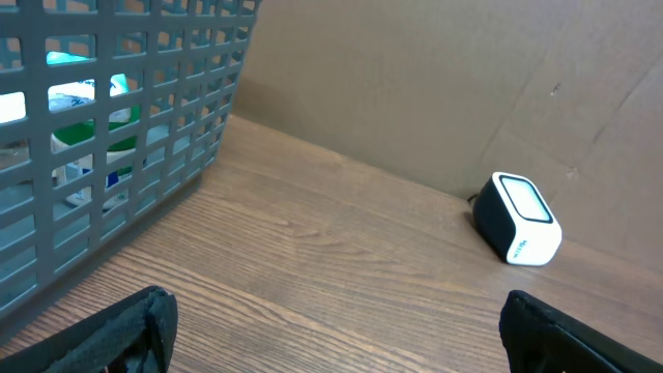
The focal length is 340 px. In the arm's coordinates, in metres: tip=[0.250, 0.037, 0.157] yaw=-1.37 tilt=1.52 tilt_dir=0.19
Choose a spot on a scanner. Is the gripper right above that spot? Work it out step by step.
Scanner: at (518, 219)
Spot straight below the gripper: below the image
Error right in the image ≈ 0.303 m
Error up in the image ≈ 0.317 m
Image right, in the arm's axes = (cos(yaw), sin(yaw)) = (cos(-1.37), sin(-1.37)) = (0.199, -0.980)
Image up, in the arm's axes = (-sin(yaw), cos(yaw)) = (0.980, 0.199)
Move = error right * image right + error up * image up = 0.303 * (0.199, -0.980) + 0.317 * (0.980, 0.199) = (0.371, -0.234) m
New position = tip + move = (0.250, 0.037) + (0.371, -0.234) = (0.621, -0.197) m
Distance to move = sqrt(0.371^2 + (-0.234)^2) = 0.439 m
Lined up (within 0.02 m)? 0.439 >= 0.02, so no
